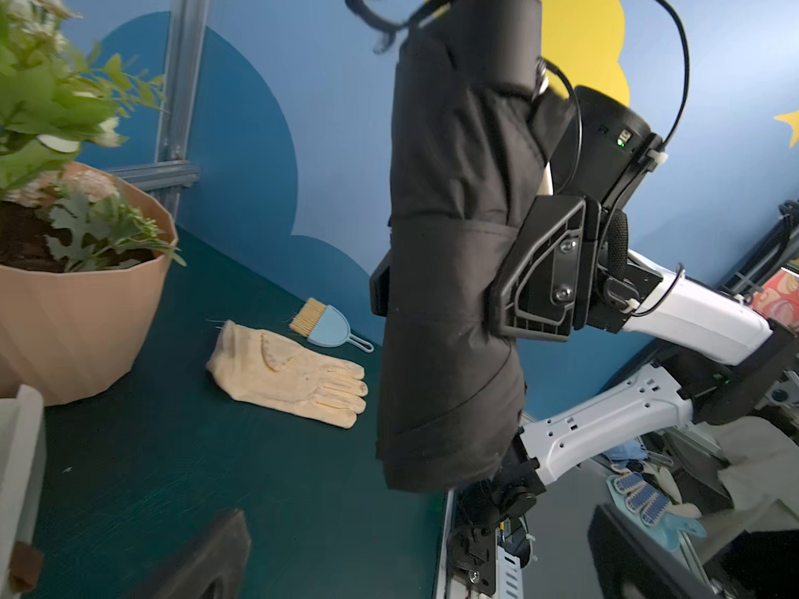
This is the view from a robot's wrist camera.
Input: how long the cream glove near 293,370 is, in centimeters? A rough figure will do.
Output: 23 cm or so.
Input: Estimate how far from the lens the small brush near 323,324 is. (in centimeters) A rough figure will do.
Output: It's about 66 cm away.
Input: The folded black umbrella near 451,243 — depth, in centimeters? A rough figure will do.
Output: About 12 cm.
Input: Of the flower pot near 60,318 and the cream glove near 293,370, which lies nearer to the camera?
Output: The flower pot is closest.
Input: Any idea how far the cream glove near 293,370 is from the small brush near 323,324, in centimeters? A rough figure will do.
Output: That's roughly 14 cm.
